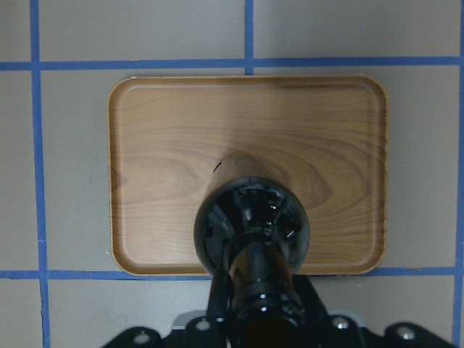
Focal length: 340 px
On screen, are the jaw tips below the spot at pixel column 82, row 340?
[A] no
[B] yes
[A]

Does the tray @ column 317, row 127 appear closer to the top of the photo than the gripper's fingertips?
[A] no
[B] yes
[B]

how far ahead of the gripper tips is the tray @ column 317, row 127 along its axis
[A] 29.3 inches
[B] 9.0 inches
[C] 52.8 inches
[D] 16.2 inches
[B]

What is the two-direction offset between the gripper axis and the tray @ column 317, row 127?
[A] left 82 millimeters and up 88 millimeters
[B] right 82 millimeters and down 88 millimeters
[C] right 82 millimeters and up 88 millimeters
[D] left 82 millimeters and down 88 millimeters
[C]

